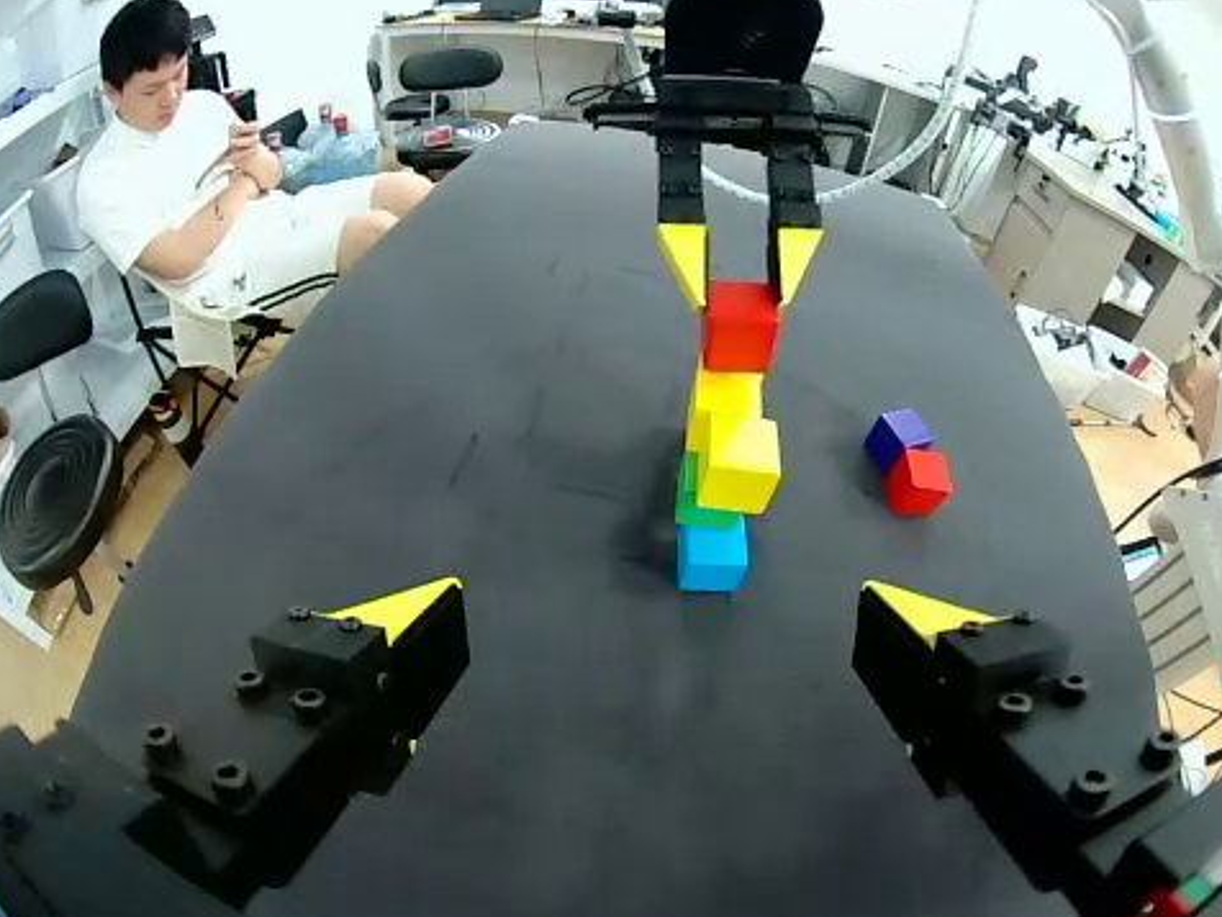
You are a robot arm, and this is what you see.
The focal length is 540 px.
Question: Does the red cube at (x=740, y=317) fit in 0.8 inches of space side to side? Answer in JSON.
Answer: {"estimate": false}

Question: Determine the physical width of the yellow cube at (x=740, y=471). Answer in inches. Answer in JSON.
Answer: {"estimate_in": 1.3}

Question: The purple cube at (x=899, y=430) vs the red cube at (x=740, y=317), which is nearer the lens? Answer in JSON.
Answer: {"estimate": "red cube"}

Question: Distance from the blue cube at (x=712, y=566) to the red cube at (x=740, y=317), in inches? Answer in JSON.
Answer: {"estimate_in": 4.6}

